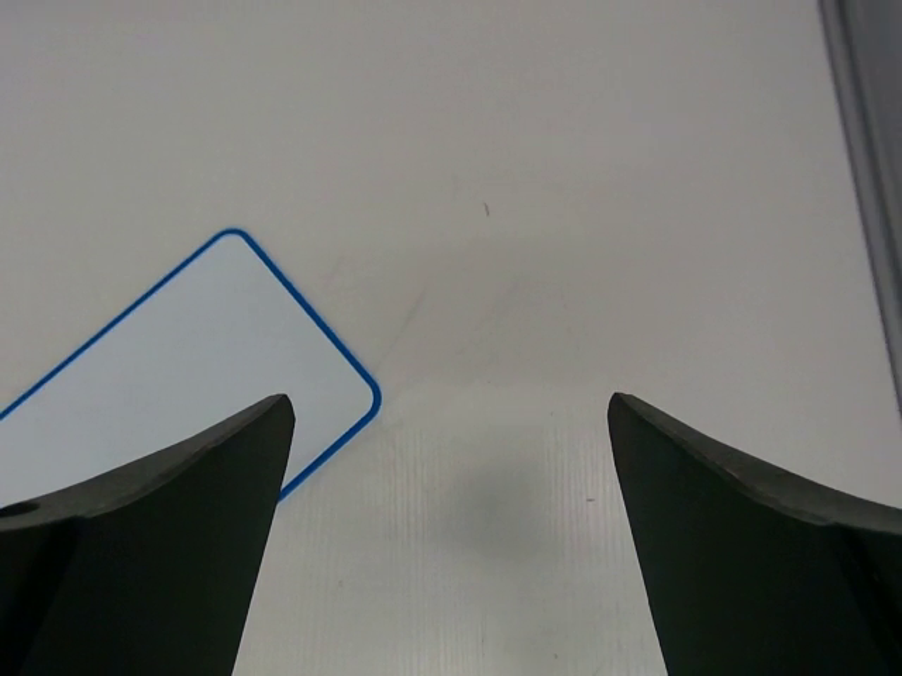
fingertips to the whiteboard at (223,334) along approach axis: 21.4 cm
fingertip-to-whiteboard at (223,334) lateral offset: 18.9 cm left
